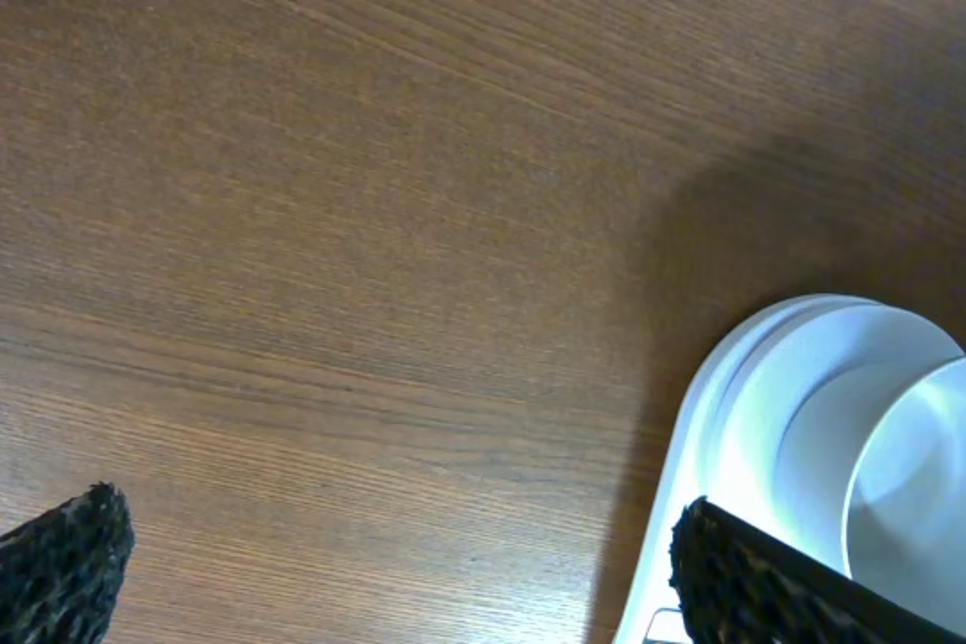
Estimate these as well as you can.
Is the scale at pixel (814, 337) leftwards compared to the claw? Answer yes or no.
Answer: no
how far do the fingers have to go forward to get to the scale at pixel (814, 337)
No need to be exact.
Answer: 15 cm more.
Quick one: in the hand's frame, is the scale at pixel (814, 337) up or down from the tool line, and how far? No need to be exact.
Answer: Go 4 cm down.
